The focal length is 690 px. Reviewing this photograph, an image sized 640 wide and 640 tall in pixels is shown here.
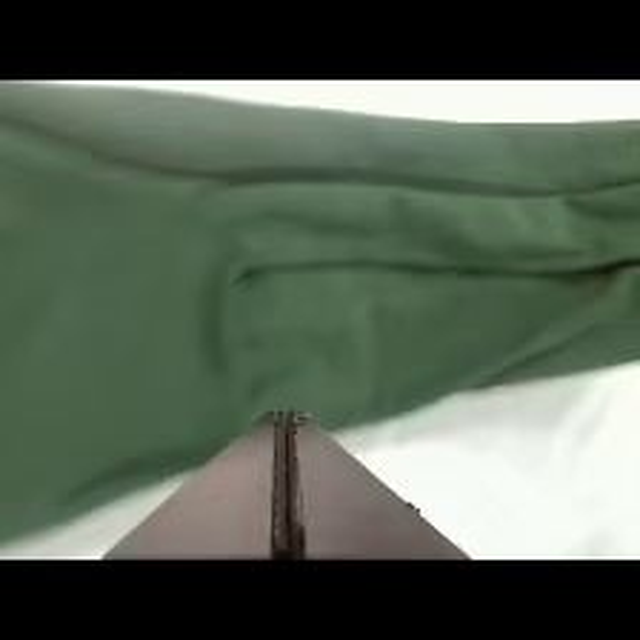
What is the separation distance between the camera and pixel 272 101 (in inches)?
13.62

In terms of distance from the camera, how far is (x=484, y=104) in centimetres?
44.6
